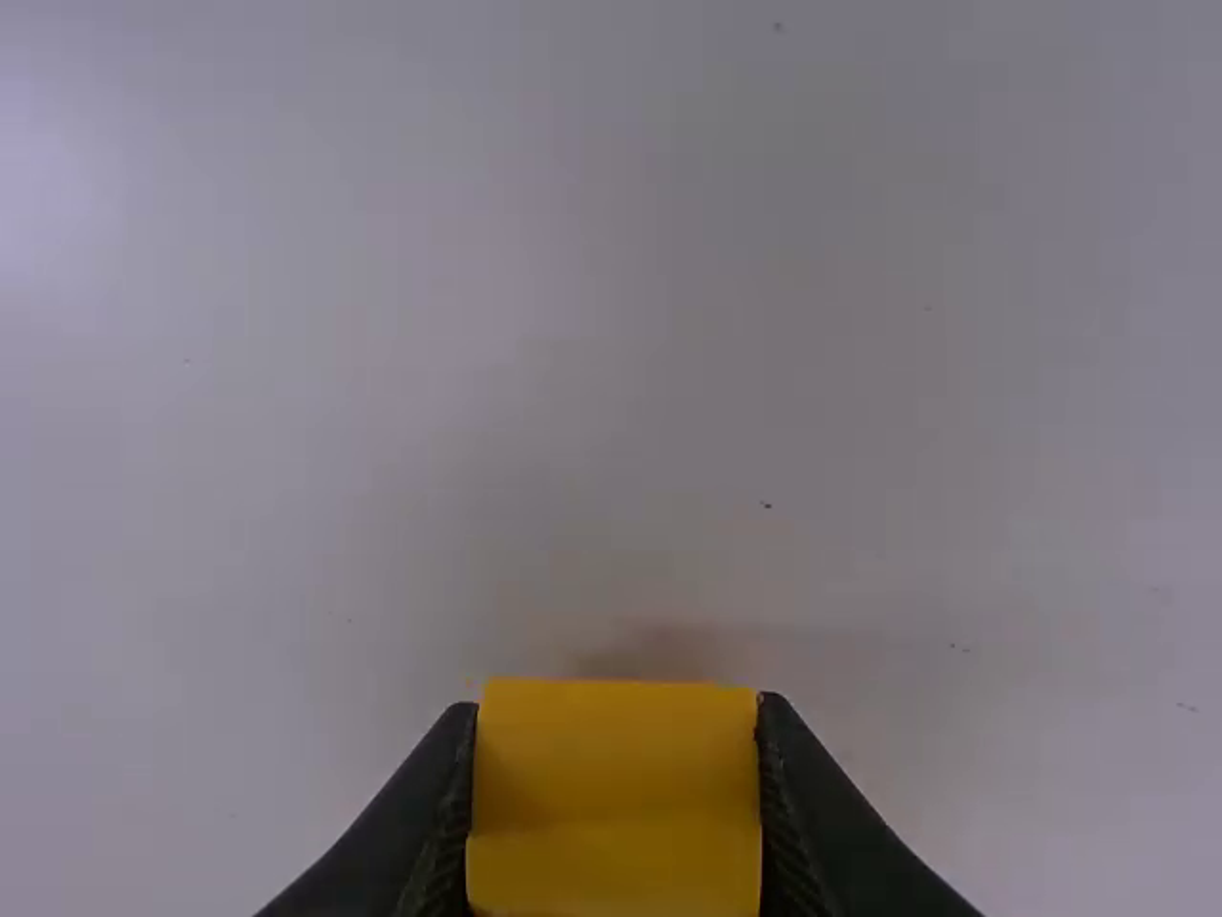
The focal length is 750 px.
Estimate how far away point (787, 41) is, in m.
0.079
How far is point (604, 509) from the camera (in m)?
0.097
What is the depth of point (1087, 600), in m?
0.097
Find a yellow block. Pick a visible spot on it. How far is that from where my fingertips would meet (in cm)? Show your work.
Where the fingertips would meet: pixel (618, 742), depth ≈ 9.5 cm
Yellow block: pixel (617, 788), depth ≈ 8.2 cm
Ahead = object depth − fingertip depth = 8.2 − 9.5 = -1.3 cm
Right of the fingertips ≈ 0.0 cm
Down from the fingertips ≈ 0.0 cm
Total distance = √(ahead² + right² + down²) = √((-1.3)² + 0.0² + 0.0²) = 1.3 cm
